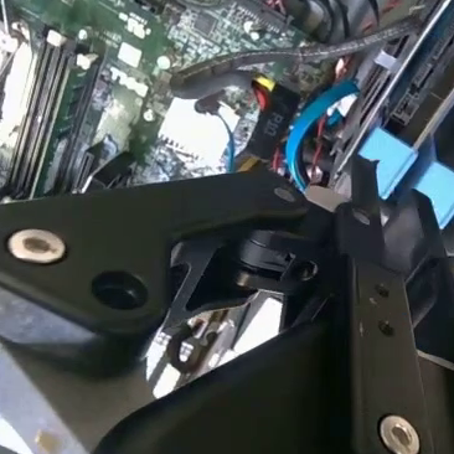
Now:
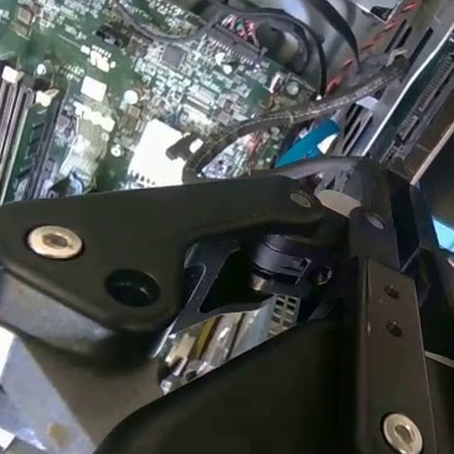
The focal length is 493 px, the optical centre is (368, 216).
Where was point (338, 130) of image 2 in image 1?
[358, 92]
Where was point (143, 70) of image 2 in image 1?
[176, 37]
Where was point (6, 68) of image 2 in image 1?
[51, 32]
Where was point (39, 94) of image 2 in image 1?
[79, 57]
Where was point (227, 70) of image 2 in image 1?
[255, 37]
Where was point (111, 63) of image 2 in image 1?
[146, 30]
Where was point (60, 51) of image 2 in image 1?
[100, 18]
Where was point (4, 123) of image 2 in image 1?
[46, 86]
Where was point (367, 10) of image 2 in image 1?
out of view
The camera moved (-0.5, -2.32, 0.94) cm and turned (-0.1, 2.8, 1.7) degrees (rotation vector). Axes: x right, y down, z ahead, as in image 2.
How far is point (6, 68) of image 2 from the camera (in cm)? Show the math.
Same point in image 1: (51, 32)
Lens distortion: too large to triangulate
Depth ≈ 28.8 cm
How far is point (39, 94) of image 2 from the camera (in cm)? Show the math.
Same point in image 1: (79, 57)
Lens distortion: too large to triangulate
Depth ≈ 29.3 cm
